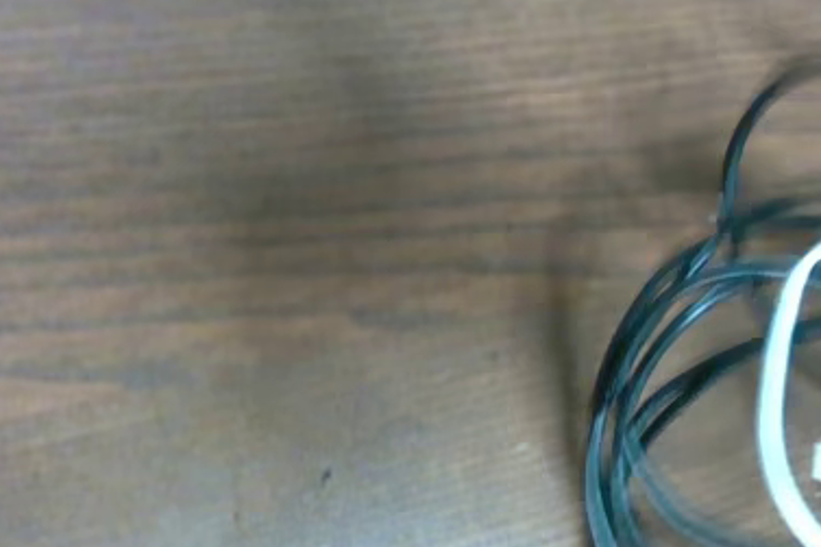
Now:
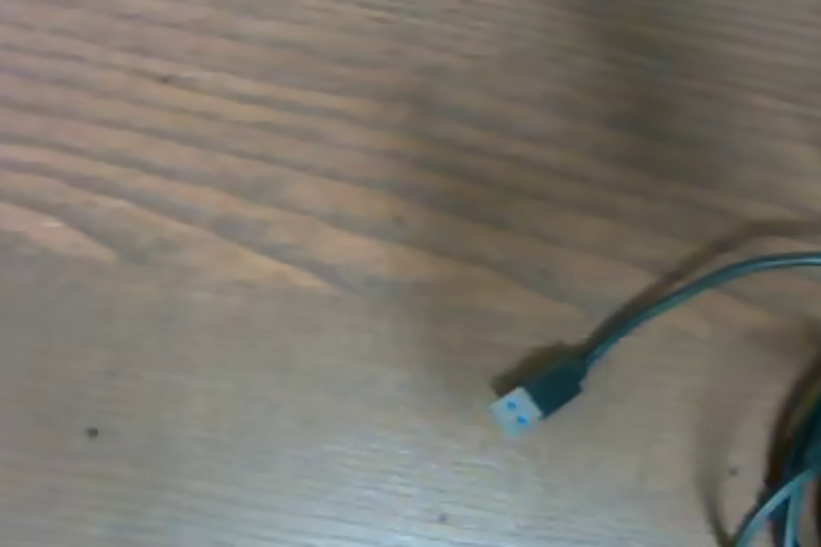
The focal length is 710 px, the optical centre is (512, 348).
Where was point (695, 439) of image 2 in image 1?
[280, 460]
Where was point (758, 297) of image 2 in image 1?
[296, 306]
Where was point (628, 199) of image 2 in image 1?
[133, 258]
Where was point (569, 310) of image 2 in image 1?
[107, 386]
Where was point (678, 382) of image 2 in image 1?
[244, 414]
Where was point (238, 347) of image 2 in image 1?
out of view
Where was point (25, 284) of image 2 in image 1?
out of view
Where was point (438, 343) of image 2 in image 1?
out of view
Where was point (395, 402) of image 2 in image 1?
out of view
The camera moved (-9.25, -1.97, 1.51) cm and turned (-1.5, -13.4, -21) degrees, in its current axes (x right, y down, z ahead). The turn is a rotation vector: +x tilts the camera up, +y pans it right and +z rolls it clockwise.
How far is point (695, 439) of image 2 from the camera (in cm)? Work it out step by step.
In image 1: (280, 460)
Lens distortion: small
Without the rotation = (280, 460) rotated by (1.5, 13.4, 21) degrees = (431, 380)
Parallax in x = 431 - 695 = -264 px
Pixels from centre = 431 - 512 = -81 px
Depth = (focal length * move right - pixels from centre * move ahead) / parallax = (710 * (-9.25) - (-81) * 1.51) / (-264) = (-6567.5 - (-122.31)) / (-264) = -6445.19 / (-264) = 24.4 cm
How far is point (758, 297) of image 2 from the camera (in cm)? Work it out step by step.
In image 1: (296, 306)
Lens distortion: small
Without the rotation = (296, 306) rotated by (1.5, 13.4, 21) degrees = (496, 247)
Parallax in x = 496 - 758 = -262 px
Pixels from centre = 496 - 512 = -16 px
Depth = (focal length * move right - pixels from centre * move ahead) / parallax = (710 * (-9.25) - (-16) * 1.51) / (-262) = (-6567.5 - (-24.16)) / (-262) = -6543.34 / (-262) = 25.0 cm
